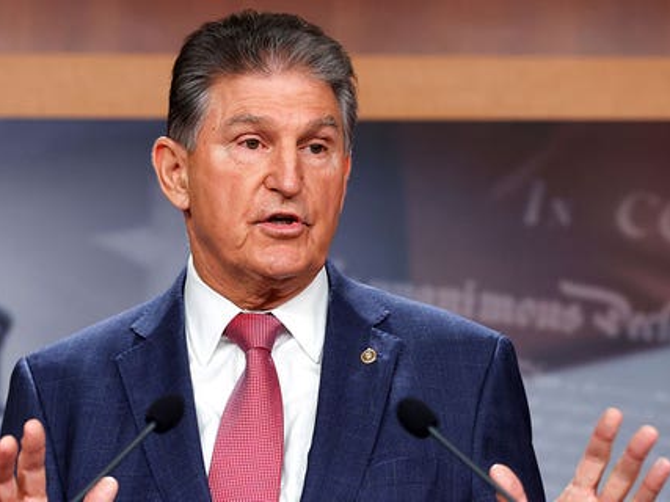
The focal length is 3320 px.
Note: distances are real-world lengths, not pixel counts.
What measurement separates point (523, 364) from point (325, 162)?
3.35 meters

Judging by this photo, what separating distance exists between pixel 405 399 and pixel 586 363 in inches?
152

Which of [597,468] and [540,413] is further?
[540,413]

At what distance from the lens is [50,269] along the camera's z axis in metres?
7.95

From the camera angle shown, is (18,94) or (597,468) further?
(18,94)

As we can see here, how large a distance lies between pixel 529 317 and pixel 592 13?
3.59 ft

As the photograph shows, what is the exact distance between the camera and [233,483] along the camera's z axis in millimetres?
4245

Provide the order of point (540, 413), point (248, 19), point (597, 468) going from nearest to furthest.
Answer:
point (597, 468) → point (248, 19) → point (540, 413)

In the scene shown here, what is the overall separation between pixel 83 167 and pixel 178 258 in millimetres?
327

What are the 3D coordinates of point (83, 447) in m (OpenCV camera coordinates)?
(-0.34, 0.26, 4.43)

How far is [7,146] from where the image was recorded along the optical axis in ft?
26.3

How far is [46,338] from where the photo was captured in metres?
7.88

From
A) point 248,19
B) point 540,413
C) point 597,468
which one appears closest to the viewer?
point 597,468

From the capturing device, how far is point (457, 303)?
26.0 ft

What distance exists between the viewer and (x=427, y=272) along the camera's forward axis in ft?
26.1

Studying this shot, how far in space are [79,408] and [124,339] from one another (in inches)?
7.9

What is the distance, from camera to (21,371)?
4.64 m

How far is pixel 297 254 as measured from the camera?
176 inches

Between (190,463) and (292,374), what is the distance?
31 cm

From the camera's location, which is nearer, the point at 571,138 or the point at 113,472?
the point at 113,472

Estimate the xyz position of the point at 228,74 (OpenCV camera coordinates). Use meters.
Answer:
(-0.15, -0.25, 4.64)

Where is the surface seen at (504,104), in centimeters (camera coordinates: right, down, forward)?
(41, -36, 808)

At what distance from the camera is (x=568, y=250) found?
313 inches
